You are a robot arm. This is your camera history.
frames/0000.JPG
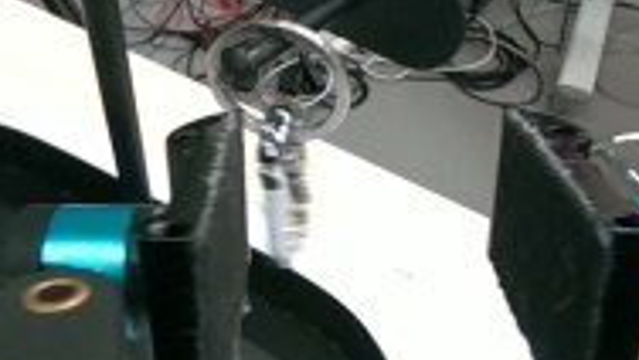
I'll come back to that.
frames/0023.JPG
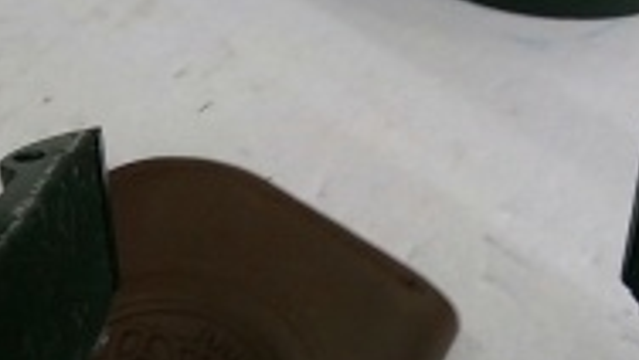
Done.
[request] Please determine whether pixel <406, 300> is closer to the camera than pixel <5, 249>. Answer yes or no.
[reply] No
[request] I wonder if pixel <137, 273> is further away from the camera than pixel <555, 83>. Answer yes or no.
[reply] No
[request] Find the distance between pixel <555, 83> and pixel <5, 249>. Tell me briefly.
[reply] About 17.2 centimetres.
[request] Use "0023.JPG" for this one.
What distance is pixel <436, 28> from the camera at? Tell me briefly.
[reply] I'd estimate 22.5 centimetres.
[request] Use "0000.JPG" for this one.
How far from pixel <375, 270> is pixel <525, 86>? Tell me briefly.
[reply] It comes to 130.0 centimetres.
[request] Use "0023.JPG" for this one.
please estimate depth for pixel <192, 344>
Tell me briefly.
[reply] I'd estimate 13.9 centimetres.
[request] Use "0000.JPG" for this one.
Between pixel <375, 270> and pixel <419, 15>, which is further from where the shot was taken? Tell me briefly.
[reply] pixel <375, 270>
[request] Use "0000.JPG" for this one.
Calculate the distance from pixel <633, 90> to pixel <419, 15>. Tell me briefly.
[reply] About 155.6 centimetres.
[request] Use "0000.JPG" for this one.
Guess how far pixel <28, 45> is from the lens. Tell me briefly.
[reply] Pixel <28, 45> sits about 44.1 centimetres away.
